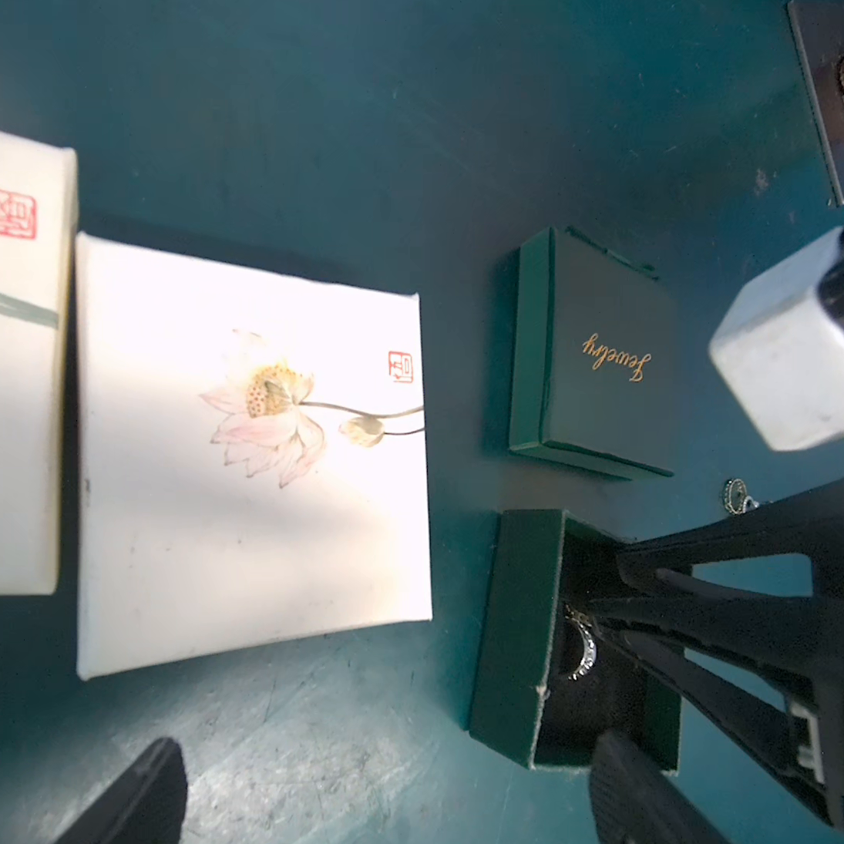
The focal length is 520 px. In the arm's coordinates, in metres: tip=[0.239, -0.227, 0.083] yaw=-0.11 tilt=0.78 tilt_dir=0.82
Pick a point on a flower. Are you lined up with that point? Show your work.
Flower: at (271, 437)
Spot straight below the gripper: (268, 648)
Error right in the image ≈ -0.012 m
Error up in the image ≈ 0.055 m
Image right, in the arm's axes = (cos(yaw), sin(yaw)) = (cos(-0.11), sin(-0.11)) = (0.994, -0.110)
Image up, in the arm's axes = (-sin(yaw), cos(yaw)) = (0.110, 0.994)
Move = error right × image right + error up × image up = -0.012 × (0.994, -0.110) + 0.055 × (0.110, 0.994) = (-0.006, 0.056) m
Target = tip + move = (0.239, -0.227) + (-0.006, 0.056) = (0.233, -0.171) m
Length of the move = √((-0.006)² + 0.056²) = 0.056 m
Lined up (within 0.02 m)? 0.056 ≥ 0.02, so no
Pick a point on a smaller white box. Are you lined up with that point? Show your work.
Smaller white box: at (251, 379)
Spot straight below the gripper: (268, 648)
Error right in the image ≈ -0.018 m
Error up in the image ≈ 0.067 m
Image right, in the arm's axes = (cos(yaw), sin(yaw)) = (cos(-0.11), sin(-0.11)) = (0.994, -0.110)
Image up, in the arm's axes = (-sin(yaw), cos(yaw)) = (0.110, 0.994)
Move = error right × image right + error up × image up = -0.018 × (0.994, -0.110) + 0.067 × (0.110, 0.994) = (-0.011, 0.069) m
Target = tip + move = (0.239, -0.227) + (-0.011, 0.069) = (0.228, -0.158) m
Length of the move = √((-0.011)² + 0.069²) = 0.070 m
Lined up (within 0.02 m)? 0.070 ≥ 0.02, so no
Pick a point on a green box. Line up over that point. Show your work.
Green box: at (539, 716)
Spot straight below the gripper: (268, 648)
Error right in the image ≈ 0.081 m
Error up in the image ≈ -0.023 m
Image right, in the arm's axes = (cos(yaw), sin(yaw)) = (cos(-0.11), sin(-0.11)) = (0.994, -0.110)
Image up, in the arm's axes = (-sin(yaw), cos(yaw)) = (0.110, 0.994)
Move = error right × image right + error up × image up = 0.081 × (0.994, -0.110) + (-0.023) × (0.110, 0.994) = (0.078, -0.032) m
Target = tip + move = (0.239, -0.227) + (0.078, -0.032) = (0.317, -0.259) m
Length of the move = √(0.078² + (-0.032)²) = 0.084 m
Lined up already (within 0.02 m)? 0.084 ≥ 0.02, so no
